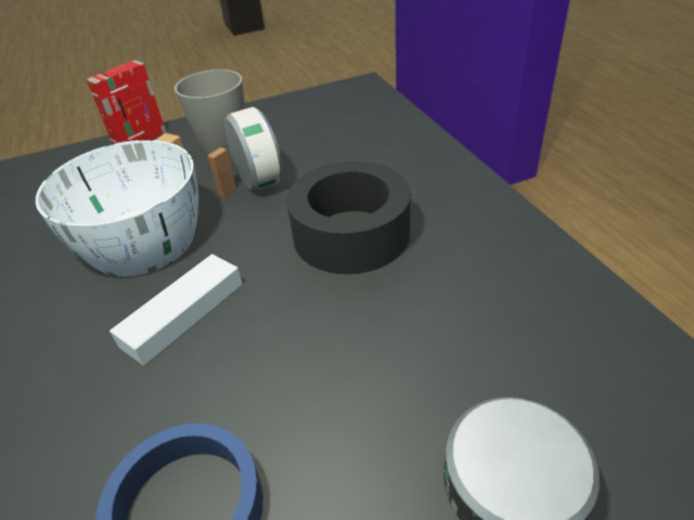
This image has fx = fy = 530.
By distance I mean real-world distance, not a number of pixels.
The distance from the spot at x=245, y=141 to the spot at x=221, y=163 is 4.9 cm.
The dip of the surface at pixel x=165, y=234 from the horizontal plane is 78°.
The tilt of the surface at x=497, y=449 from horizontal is 0°.
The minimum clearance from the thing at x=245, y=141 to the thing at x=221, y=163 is 1.0 cm.
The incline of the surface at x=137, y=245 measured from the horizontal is 79°.
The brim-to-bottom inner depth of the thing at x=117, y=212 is 7.1 cm.
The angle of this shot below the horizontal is 42°.
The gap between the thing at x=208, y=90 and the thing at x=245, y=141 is 1.0 cm.
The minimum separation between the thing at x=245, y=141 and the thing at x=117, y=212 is 5.3 cm.
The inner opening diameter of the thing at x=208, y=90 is 7.1 cm.
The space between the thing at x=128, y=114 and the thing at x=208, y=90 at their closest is 7.7 cm.
